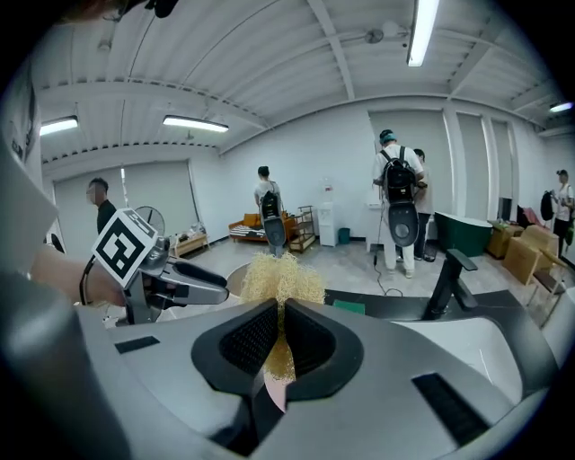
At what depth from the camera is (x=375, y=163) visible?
3.910 feet

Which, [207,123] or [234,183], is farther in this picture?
[234,183]

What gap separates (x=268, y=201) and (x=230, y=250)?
171.0 cm

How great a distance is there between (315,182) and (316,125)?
1.139 meters

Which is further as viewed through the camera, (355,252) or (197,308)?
(355,252)

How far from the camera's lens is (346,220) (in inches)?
99.48

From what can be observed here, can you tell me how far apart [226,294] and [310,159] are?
2.790 m

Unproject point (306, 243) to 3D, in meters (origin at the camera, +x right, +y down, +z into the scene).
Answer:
(0.385, 0.235, 2.511)

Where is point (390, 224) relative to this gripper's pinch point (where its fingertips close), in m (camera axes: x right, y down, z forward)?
(1.094, -0.129, 1.109)

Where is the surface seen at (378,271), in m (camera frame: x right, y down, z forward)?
(1.199, 0.524, 1.527)

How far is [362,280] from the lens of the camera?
144.4 centimetres

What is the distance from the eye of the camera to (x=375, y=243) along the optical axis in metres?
2.129

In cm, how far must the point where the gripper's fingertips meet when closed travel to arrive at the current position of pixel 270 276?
1.9

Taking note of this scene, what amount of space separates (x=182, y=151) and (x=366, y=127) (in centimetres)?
399.3

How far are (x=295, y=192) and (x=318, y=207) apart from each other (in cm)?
71.3

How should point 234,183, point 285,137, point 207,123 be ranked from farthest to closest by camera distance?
point 234,183, point 285,137, point 207,123

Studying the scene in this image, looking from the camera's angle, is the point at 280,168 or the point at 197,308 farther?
the point at 280,168

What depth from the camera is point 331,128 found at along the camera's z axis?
2093 millimetres

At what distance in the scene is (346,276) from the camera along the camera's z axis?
5.209 feet

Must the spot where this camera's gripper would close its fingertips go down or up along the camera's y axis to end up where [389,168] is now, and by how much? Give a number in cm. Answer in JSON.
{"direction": "up", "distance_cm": 65.3}

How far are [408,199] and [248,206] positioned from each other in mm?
3347

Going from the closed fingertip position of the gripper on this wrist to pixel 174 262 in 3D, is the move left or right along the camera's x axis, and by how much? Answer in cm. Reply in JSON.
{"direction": "left", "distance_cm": 17.9}

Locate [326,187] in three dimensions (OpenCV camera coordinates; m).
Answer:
(0.702, -0.767, 2.248)

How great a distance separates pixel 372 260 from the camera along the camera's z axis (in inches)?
70.28

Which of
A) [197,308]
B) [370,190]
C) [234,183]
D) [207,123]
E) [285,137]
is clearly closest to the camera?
[197,308]

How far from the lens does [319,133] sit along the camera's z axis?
7.278 feet

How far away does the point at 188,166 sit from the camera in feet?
9.484
